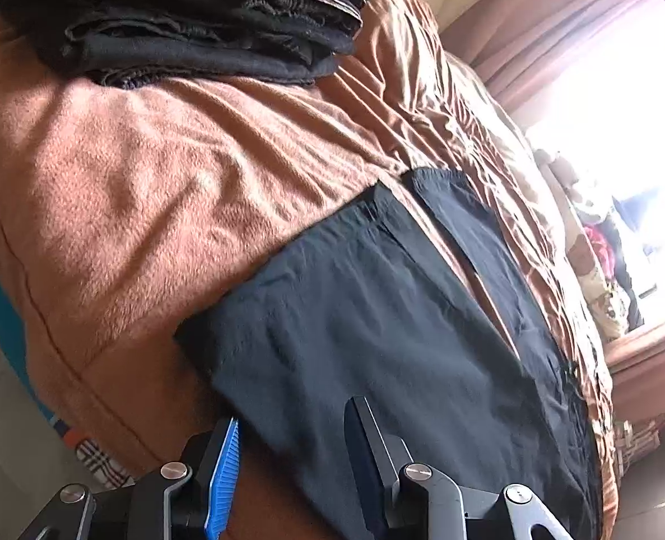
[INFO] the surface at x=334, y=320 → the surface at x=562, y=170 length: 171.9 centimetres
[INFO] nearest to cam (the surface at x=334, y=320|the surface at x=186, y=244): the surface at x=186, y=244
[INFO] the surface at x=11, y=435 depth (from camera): 34.9 centimetres
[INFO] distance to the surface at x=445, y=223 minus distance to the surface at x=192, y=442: 27.5 centimetres
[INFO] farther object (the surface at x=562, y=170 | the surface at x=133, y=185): the surface at x=562, y=170
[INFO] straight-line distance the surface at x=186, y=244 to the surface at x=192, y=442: 7.5 centimetres
